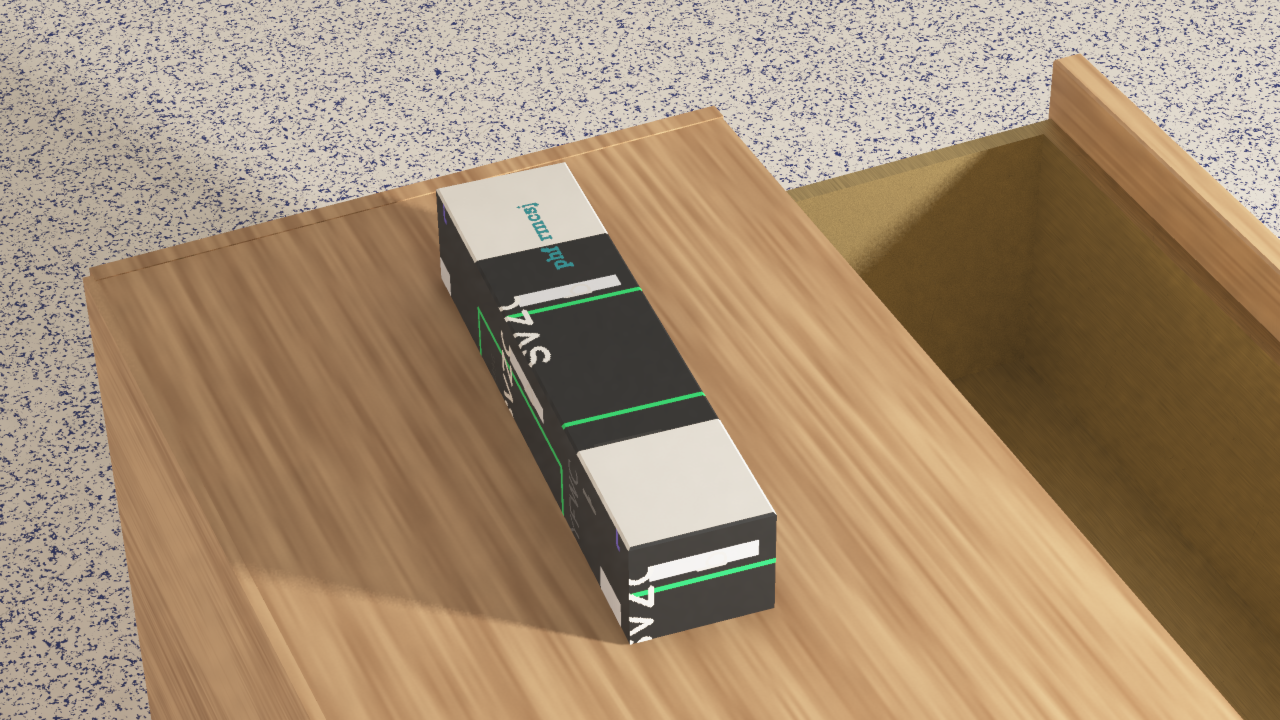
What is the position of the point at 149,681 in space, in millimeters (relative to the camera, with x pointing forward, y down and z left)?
(1117, 121, 184)

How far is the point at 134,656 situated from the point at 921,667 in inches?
21.17

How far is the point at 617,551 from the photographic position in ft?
2.803

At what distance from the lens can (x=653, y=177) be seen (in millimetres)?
1053

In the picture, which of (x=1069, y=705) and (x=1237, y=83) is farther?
(x=1237, y=83)

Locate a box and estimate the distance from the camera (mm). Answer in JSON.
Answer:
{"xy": [606, 405], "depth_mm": 892}

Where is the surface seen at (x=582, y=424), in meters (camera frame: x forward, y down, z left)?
(0.886, 0.019, 0.017)

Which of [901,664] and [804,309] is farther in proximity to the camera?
[804,309]

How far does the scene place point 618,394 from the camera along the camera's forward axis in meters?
0.897

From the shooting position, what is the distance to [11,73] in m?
1.673

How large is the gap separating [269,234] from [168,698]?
0.181 meters

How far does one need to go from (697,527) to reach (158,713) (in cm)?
34.4

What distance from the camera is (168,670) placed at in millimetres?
1066

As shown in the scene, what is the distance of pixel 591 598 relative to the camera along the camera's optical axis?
88.1cm

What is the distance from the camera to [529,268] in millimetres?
947

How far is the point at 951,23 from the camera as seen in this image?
1.704m

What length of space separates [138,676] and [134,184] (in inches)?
14.88

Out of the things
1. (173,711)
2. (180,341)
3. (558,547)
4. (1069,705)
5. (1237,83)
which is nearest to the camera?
(1069,705)
